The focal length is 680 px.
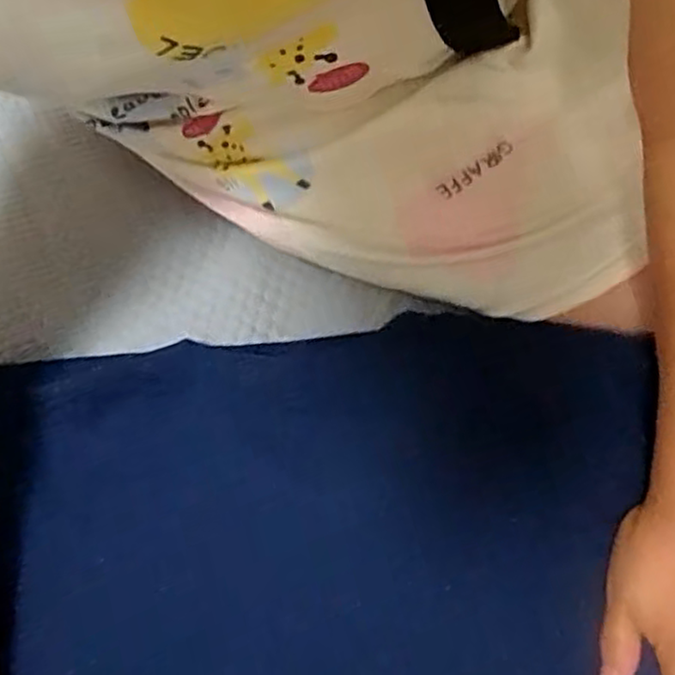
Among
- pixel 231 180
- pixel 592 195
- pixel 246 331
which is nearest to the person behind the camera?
pixel 592 195

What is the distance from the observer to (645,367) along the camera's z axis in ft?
1.237

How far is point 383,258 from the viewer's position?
1.348 ft

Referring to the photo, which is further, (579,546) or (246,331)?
(246,331)

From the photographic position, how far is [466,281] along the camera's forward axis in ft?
1.334

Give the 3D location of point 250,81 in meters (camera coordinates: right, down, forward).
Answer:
(-0.043, -0.131, 0.343)

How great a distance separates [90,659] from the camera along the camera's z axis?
41.4cm

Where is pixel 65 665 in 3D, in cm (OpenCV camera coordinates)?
(-15.3, 18.6, 41.4)

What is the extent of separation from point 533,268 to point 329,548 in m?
0.208

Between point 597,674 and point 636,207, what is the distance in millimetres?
257

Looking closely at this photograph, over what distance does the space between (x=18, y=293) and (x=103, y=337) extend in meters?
0.068

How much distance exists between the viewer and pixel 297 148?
0.377m

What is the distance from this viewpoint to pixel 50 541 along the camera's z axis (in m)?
0.431

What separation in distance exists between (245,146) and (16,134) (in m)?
0.211

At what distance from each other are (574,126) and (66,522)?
378 mm

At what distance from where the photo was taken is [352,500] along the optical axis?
0.428 meters

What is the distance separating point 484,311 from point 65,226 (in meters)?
0.299

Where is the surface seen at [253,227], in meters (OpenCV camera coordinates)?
(-0.052, -0.072, 0.440)

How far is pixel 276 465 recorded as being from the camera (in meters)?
0.430

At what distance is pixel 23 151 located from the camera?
50.4cm

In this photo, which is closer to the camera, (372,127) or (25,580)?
(372,127)

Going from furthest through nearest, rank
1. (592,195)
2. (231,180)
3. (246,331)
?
(246,331), (231,180), (592,195)

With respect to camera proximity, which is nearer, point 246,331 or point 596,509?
point 596,509
